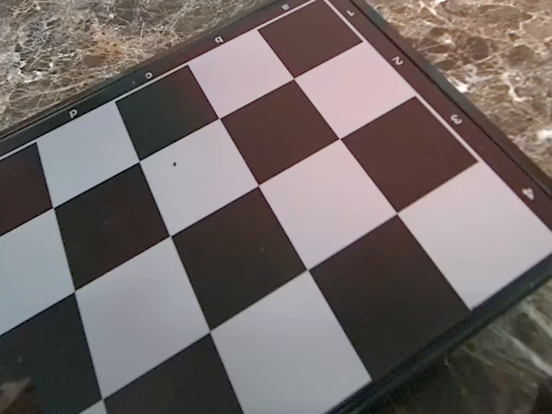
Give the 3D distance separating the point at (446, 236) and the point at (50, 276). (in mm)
121 millimeters
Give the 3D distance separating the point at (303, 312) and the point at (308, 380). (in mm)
16 millimeters
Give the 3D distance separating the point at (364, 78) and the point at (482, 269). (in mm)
75 millimeters
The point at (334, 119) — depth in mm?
174 millimeters
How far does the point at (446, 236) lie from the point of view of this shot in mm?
149 millimeters
